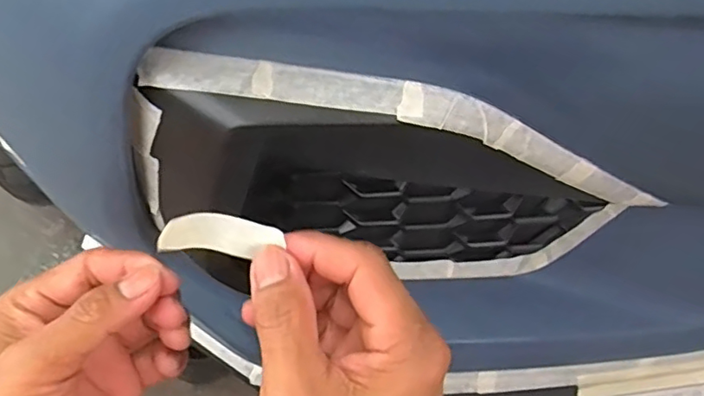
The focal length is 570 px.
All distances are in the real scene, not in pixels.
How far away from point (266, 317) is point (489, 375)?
0.283 metres

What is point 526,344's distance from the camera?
0.441 metres

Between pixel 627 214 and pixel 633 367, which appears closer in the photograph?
pixel 627 214

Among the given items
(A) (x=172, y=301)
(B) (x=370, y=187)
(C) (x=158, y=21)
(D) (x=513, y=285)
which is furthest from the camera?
(D) (x=513, y=285)

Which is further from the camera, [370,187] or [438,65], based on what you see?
[370,187]

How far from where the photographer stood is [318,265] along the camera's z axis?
23.2 centimetres

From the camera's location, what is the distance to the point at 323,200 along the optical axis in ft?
1.287

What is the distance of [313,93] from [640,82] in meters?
0.131

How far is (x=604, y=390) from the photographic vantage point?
447mm

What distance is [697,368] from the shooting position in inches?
17.87

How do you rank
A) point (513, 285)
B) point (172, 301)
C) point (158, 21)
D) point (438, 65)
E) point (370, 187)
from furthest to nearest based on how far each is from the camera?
point (513, 285), point (370, 187), point (172, 301), point (438, 65), point (158, 21)

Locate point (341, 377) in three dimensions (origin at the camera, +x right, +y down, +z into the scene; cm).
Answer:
(-0.4, 6.8, 21.7)

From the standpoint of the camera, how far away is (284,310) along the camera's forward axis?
0.711ft

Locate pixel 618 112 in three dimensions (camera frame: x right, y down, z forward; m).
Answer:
(0.116, -0.037, 0.248)

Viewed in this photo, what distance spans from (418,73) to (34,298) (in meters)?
0.195

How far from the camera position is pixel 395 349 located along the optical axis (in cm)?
21.5

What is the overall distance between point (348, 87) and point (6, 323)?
0.590 feet

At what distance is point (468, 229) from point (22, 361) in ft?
0.962

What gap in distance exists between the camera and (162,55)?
0.792 ft

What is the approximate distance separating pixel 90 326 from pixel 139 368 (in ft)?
0.237

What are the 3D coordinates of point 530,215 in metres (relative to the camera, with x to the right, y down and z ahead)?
(0.132, 0.013, 0.423)

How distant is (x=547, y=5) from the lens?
0.188 m

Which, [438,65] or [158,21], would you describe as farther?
[438,65]
